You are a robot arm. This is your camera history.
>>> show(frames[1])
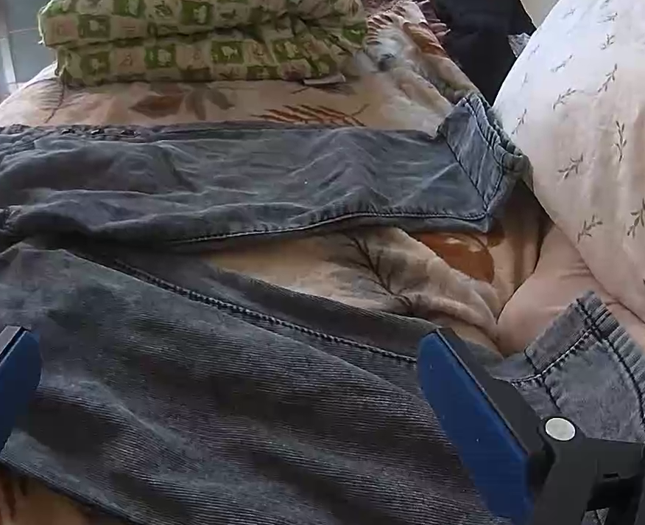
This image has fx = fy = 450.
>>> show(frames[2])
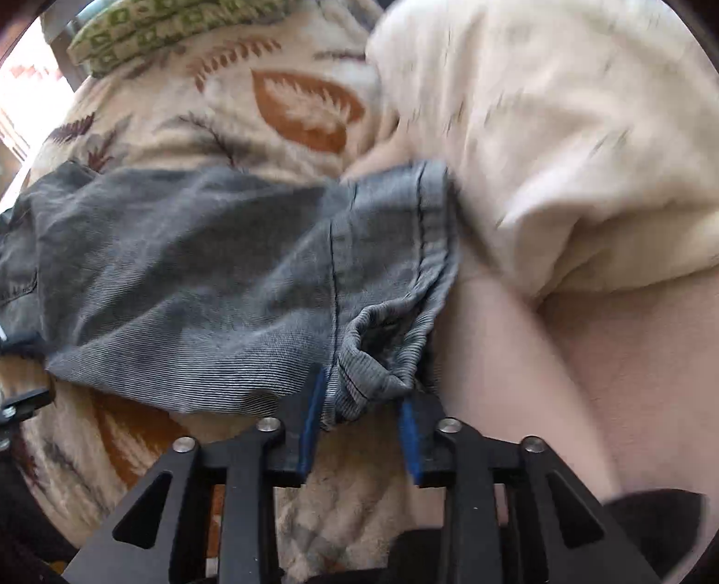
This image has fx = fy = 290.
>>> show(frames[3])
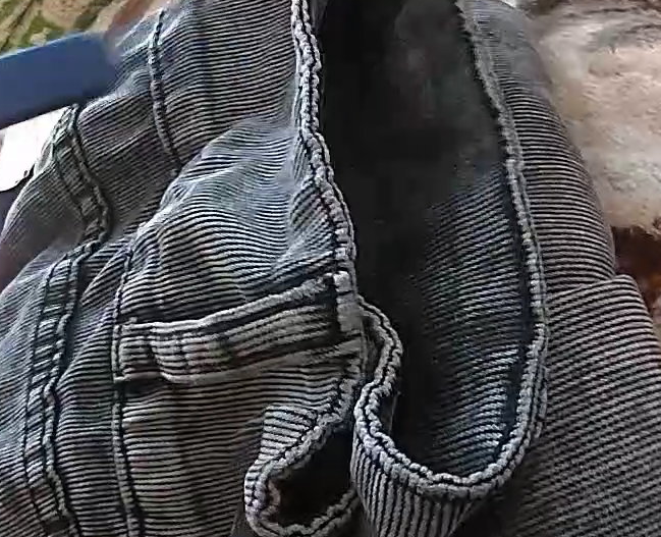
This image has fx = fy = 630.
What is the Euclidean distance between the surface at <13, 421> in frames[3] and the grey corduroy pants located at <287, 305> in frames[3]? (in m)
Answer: 0.084
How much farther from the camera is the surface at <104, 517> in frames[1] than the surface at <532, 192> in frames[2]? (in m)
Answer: 0.077
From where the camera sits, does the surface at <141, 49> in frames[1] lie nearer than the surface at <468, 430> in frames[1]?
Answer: no
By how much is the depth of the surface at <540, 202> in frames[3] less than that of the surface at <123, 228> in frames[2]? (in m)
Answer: 0.042
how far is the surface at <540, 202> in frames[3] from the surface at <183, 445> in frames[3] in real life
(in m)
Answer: 0.083
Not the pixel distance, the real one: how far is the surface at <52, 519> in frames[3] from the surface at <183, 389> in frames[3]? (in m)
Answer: 0.046
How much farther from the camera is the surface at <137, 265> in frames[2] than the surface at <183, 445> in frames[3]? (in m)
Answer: 0.030
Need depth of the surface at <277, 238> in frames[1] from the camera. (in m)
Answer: 0.328
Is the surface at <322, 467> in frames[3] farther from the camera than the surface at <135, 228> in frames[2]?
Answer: no
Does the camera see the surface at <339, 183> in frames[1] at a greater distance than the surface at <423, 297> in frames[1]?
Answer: yes
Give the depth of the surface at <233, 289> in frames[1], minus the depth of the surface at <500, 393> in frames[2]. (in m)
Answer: 0.180
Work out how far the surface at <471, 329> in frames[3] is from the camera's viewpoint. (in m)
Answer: 0.103
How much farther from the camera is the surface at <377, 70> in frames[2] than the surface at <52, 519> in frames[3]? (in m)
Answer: 0.079
